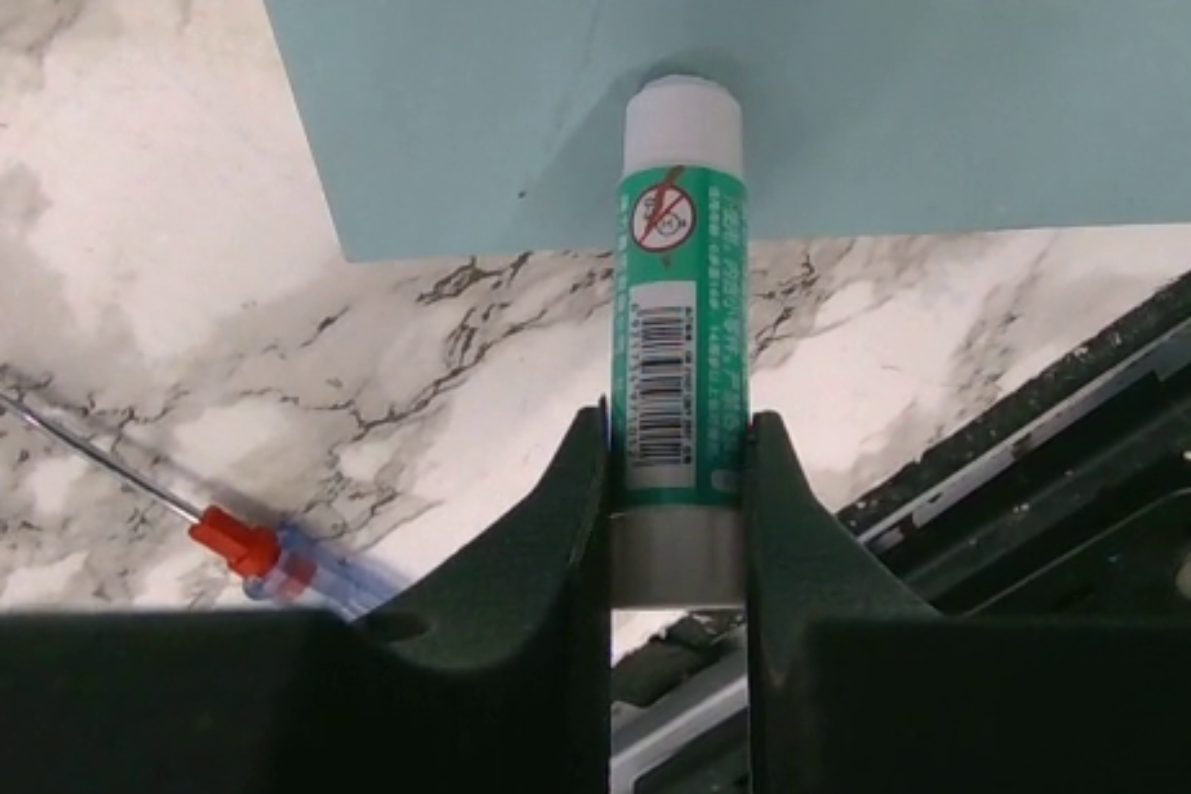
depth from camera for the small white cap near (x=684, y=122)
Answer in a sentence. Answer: Relative to the camera, the small white cap near (x=684, y=122) sits at a depth of 14.8 centimetres.
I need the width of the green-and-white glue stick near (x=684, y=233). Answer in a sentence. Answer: The breadth of the green-and-white glue stick near (x=684, y=233) is about 1.8 centimetres.
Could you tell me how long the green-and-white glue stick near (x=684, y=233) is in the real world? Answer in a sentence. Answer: Based on the photo, the length of the green-and-white glue stick near (x=684, y=233) is estimated at 7.5 centimetres.
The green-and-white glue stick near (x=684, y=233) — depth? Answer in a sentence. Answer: From where the picture was taken, the green-and-white glue stick near (x=684, y=233) is about 14.1 centimetres away.
